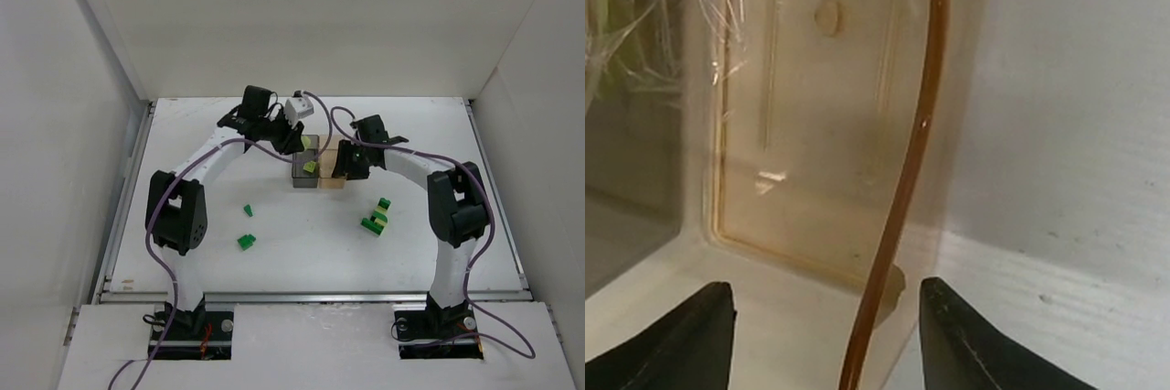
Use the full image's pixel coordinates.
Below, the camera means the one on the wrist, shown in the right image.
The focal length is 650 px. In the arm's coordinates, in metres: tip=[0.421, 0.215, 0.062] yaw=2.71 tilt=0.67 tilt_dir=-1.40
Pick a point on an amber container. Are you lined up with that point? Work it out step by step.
Amber container: pixel (811, 58)
Where the gripper would land, going straight down: (870, 251)
Offset right in the picture ~ -0.016 m
Offset up in the picture ~ 0.050 m
Picture right, in the arm's axes = (cos(yaw), sin(yaw)) = (cos(2.71), sin(2.71)) = (-0.908, 0.418)
Picture up, in the arm's axes = (-sin(yaw), cos(yaw)) = (-0.418, -0.908)
Move = offset right * picture right + offset up * picture up = -0.016 * (-0.908, 0.418) + 0.050 * (-0.418, -0.908) = (-0.006, -0.052) m
Target = tip + move = (0.421, 0.215) + (-0.006, -0.052) = (0.415, 0.163) m
Distance to move = sqrt((-0.006)**2 + (-0.052)**2) = 0.052 m
Lined up (within 0.02 m)? 0.052 >= 0.02, so no
